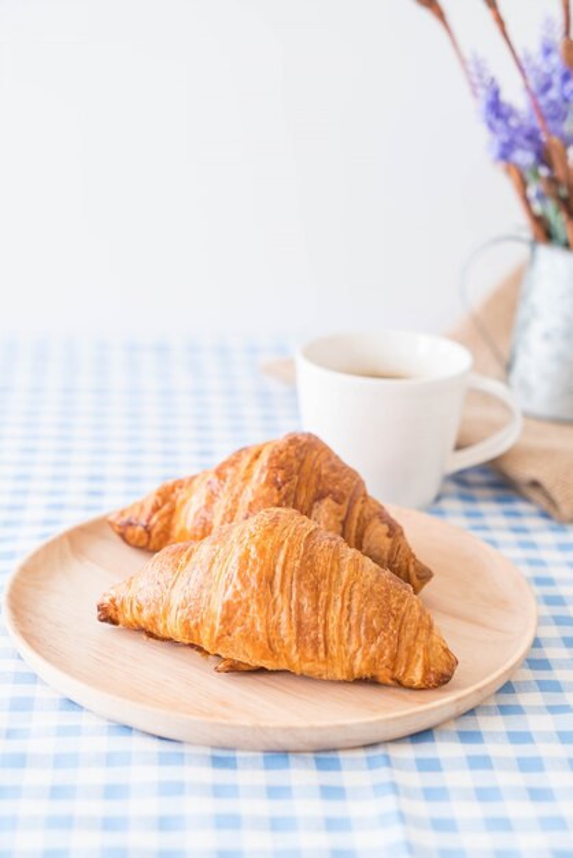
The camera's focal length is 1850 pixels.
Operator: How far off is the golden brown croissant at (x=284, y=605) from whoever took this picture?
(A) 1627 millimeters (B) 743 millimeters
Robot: (B) 743 millimeters
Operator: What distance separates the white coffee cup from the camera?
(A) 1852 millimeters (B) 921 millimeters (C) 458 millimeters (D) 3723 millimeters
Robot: (B) 921 millimeters
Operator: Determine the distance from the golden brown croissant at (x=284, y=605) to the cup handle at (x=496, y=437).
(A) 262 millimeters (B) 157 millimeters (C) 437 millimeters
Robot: (A) 262 millimeters
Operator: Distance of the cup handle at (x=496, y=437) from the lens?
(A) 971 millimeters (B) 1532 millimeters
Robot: (A) 971 millimeters
